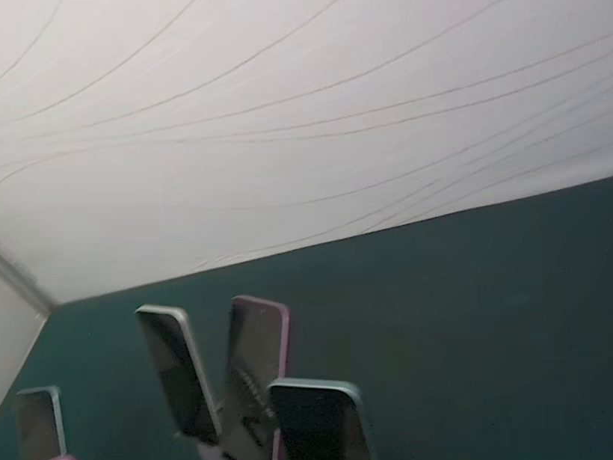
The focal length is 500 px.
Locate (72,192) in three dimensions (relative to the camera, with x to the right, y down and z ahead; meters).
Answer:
(-0.370, -0.056, 0.743)

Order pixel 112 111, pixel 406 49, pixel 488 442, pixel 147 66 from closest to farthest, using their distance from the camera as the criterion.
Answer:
pixel 488 442
pixel 406 49
pixel 147 66
pixel 112 111

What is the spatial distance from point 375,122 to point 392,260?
0.158m

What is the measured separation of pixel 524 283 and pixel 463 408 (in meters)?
0.140

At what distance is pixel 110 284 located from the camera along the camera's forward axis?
0.891 meters

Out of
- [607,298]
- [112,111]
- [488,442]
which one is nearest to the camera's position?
[488,442]

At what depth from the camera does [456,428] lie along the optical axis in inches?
18.67

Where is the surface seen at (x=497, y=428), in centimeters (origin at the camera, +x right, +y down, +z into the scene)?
(15.5, 15.7, 46.3)

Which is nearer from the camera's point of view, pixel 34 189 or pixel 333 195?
pixel 333 195

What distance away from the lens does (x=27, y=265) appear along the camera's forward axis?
2.935 ft

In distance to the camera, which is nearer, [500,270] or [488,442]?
[488,442]

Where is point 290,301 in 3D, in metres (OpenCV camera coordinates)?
(-0.025, 0.088, 0.672)

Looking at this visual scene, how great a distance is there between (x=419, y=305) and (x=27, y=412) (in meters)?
0.441

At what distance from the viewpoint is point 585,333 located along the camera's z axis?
0.491m

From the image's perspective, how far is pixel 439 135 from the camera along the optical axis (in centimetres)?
60.5

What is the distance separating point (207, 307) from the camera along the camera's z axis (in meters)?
0.744

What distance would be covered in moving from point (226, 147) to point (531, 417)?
16.65 inches

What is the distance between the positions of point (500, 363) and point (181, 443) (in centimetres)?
35.6

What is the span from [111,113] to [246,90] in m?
0.190

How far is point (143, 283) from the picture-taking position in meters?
0.871

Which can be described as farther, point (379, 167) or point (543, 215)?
point (379, 167)

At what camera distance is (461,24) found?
1.710 feet

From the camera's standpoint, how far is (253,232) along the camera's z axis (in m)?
0.750
